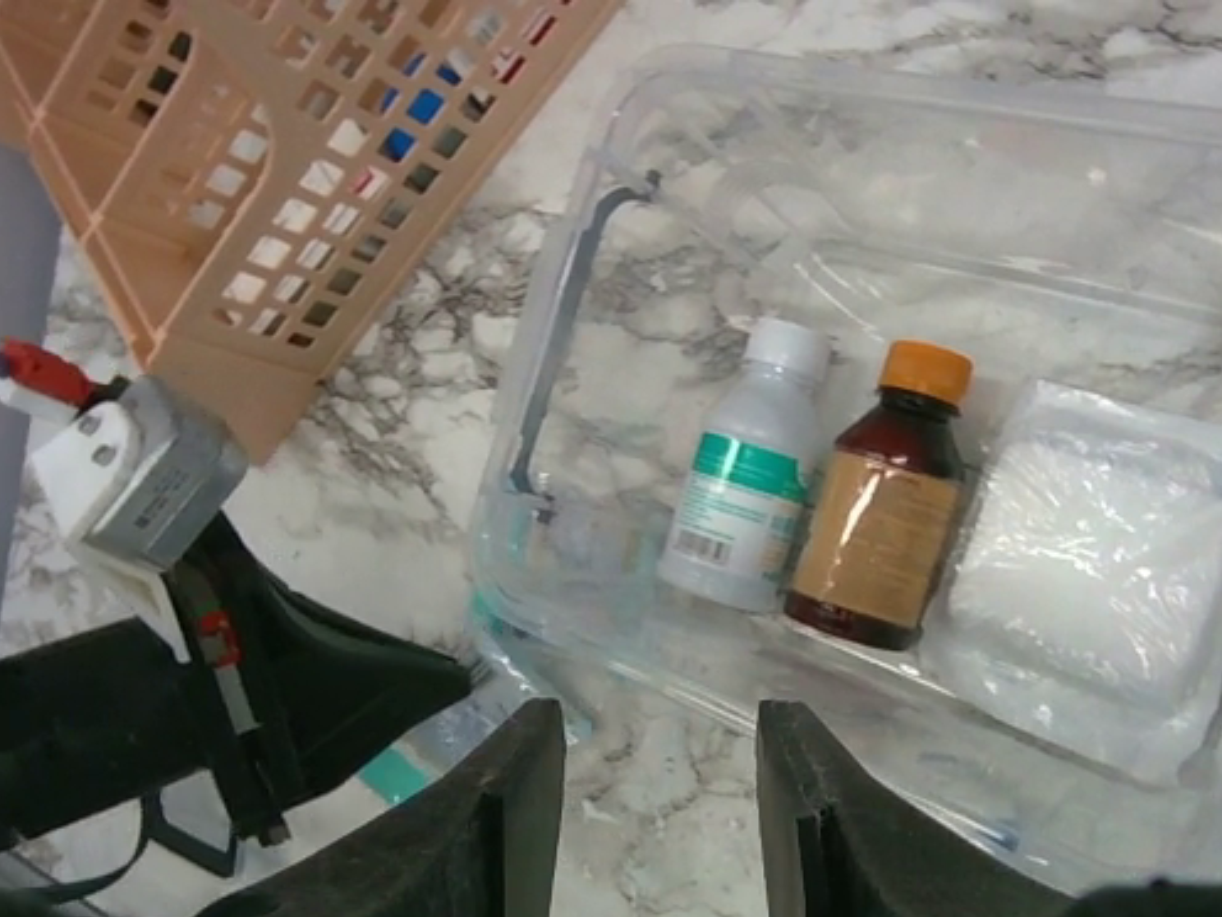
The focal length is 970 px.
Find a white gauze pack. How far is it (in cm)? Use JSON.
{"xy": [1095, 568], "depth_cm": 30.3}
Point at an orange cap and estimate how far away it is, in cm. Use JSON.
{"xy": [925, 370], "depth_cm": 31.1}
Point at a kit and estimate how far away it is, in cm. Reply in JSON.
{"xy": [651, 297], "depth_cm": 40.4}
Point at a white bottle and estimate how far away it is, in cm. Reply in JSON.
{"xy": [745, 469], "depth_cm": 33.0}
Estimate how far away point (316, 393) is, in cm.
49.5
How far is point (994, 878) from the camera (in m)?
0.080
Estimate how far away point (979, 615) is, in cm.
32.1
